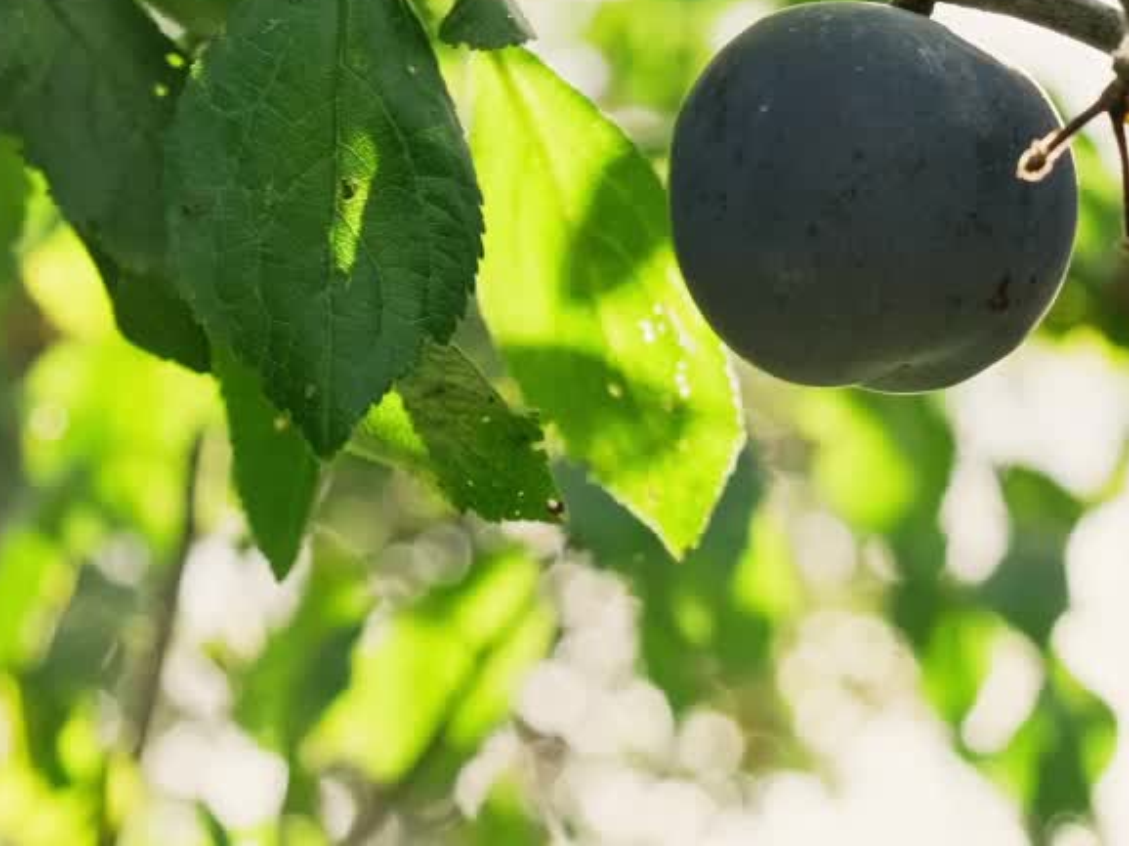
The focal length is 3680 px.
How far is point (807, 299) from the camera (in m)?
0.380
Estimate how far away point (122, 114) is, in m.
0.387
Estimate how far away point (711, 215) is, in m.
0.383
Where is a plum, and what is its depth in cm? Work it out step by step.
Location: (866, 198)
Endpoints: (696, 88), (1045, 309)
Apparent span = √((1045 - 696)² + (309 - 88)²) = 413 px
True span ≈ 4.3 cm
Distance from the camera = focal length × true span / apparent span = 3680 × 4.3 / 413 = 38.3 cm
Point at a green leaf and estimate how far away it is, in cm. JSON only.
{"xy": [323, 176], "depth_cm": 35.0}
